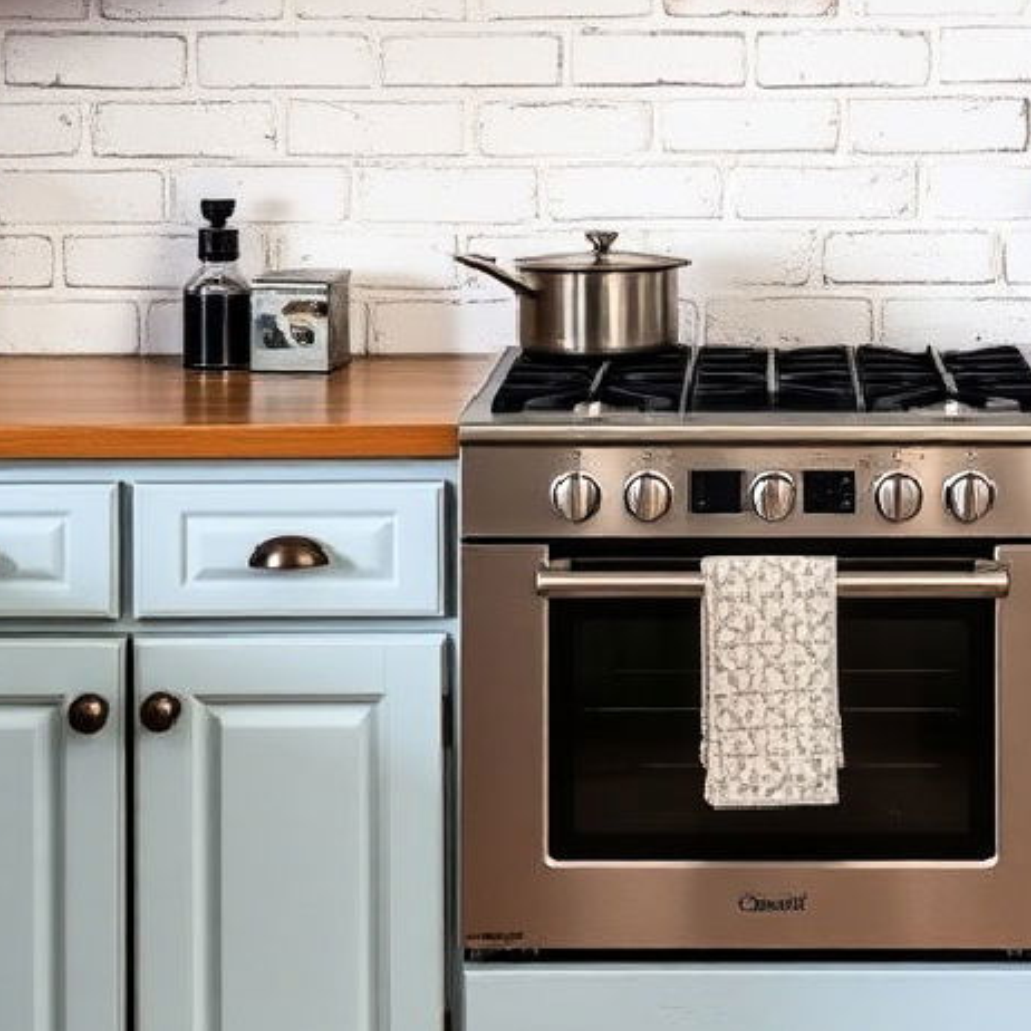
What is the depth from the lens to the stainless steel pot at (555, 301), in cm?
327.3
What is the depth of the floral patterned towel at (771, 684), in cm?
287.5
